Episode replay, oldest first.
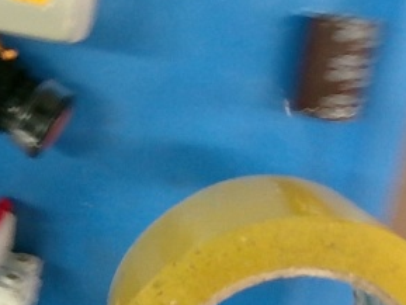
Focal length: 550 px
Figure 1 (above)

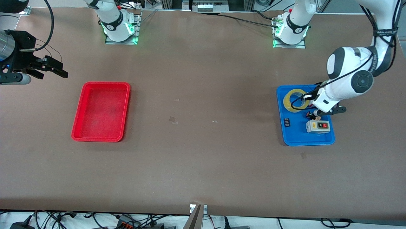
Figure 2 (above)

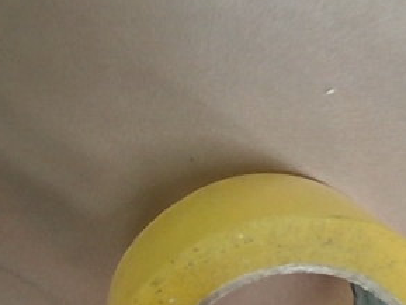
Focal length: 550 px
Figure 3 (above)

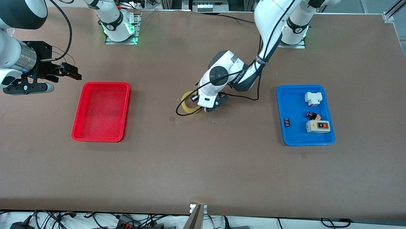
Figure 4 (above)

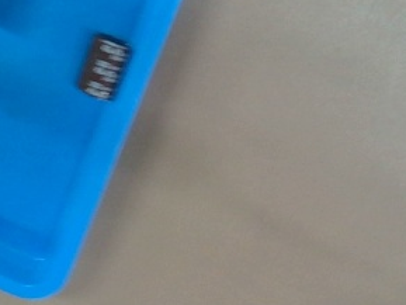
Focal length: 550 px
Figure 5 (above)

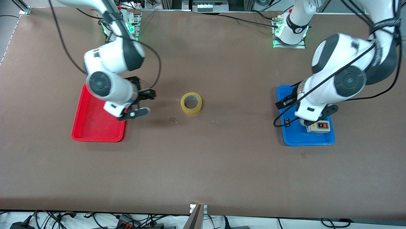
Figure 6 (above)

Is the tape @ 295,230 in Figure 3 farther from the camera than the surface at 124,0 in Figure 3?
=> No
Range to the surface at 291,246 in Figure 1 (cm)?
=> Maybe 12.5 cm.
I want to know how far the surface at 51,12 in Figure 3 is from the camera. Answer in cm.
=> Maybe 17.2 cm.
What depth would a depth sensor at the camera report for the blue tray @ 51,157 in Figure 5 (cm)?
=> 43.7 cm from the camera.
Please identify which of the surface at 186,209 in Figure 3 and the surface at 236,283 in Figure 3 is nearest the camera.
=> It's the surface at 236,283 in Figure 3.
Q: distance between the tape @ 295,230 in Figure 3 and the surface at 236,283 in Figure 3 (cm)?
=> 2.0 cm or so.
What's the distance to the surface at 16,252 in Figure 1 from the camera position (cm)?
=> Around 28.3 cm.
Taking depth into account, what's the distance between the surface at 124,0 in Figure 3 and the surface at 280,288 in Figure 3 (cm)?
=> The distance is about 11.6 cm.
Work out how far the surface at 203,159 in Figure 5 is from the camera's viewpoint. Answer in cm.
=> The depth is 43.1 cm.
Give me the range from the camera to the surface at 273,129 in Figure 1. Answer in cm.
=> 26.7 cm.
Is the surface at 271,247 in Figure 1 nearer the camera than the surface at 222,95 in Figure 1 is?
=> Yes
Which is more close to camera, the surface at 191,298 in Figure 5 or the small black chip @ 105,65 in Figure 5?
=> It's the small black chip @ 105,65 in Figure 5.
